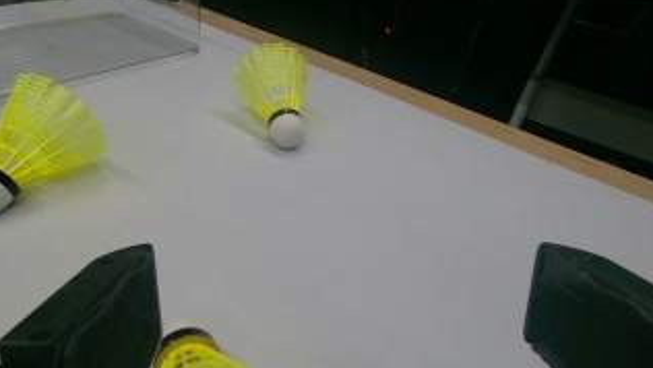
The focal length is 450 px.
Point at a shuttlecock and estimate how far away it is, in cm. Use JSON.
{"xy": [50, 139], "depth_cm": 26.8}
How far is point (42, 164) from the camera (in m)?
0.267
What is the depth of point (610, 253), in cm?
30.9
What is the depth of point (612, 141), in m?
1.529
